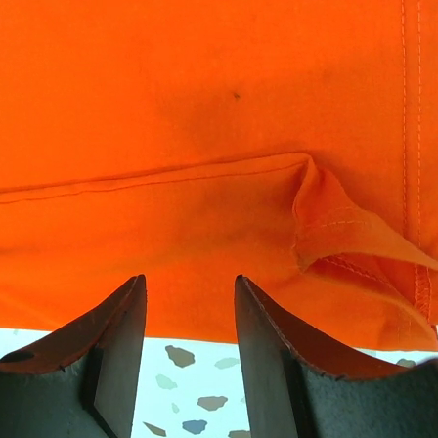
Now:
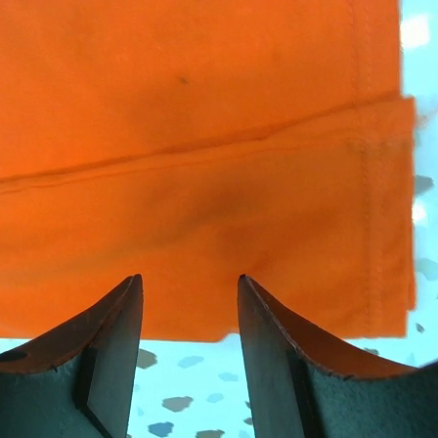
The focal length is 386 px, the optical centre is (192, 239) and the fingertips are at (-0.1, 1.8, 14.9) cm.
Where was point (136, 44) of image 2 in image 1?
[193, 60]
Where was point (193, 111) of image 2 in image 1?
[243, 125]
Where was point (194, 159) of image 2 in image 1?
[240, 170]
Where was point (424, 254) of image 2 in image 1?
out of view
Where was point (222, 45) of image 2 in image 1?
[276, 63]
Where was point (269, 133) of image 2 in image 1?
[316, 148]
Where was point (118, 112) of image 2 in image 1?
[172, 123]
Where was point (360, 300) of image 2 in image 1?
[394, 313]
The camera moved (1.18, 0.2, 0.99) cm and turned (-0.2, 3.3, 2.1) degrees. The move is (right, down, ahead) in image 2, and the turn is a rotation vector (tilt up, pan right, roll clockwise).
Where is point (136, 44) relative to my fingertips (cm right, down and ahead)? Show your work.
Same point in image 1: (193, 60)
Lens distortion: small
Corrected for the turn = (193, 60) rotated by (0.2, -3.3, -2.1) degrees = (164, 58)
Parallax in x = 164 - 136 = 28 px
Pixels from centre = 164 - 192 = -28 px
Depth = (focal length × move right - pixels from centre × move ahead) / parallax = (386 × 1.18 - (-28) × 0.99) / 28 = (455.48 - (-27.72)) / 28 = 483.2 / 28 = 17.3 cm
Right of the camera = (x - centre x) × depth / focal length = (136 - 192) × 17.3 / 386 = -2.5 cm
Down from the camera = (y - centre y) × depth / focal length = (44 - 239) × 17.3 / 386 = -8.7 cm
From the fingertips = (right, down, depth) - fingertips = (-2.5, -8.7, 17.3) - (-0.1, 1.8, 14.9) = (-2.4, -10.5, 2.4) cm
Between the fingers? no
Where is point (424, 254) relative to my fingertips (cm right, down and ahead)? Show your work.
Same point in image 1: out of view, so can't triangulate
Estimated depth ≈ 17.9 cm
Right of the camera = (x - centre x) × depth / focal length = (424 - 192) × 17.9 / 386 = 10.8 cm
Down from the camera = (y - centre y) × depth / focal length = (254 - 239) × 17.9 / 386 = 0.7 cm
From the fingertips = (right, down, depth) - fingertips = (10.8, 0.7, 17.9) - (-0.1, 1.8, 14.9) = (10.9, -1.1, 3.0) cm
Between the fingers? no
